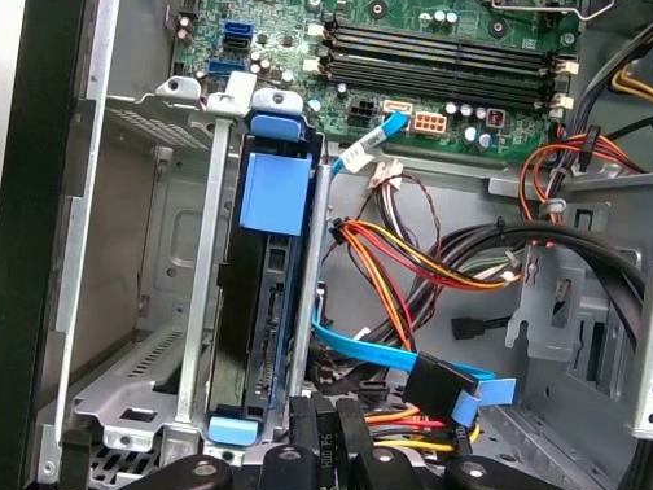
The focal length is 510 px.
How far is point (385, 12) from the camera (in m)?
0.314
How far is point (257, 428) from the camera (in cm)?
17.6
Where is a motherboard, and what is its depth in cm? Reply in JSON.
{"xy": [355, 7], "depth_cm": 31.4}
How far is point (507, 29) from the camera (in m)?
0.315
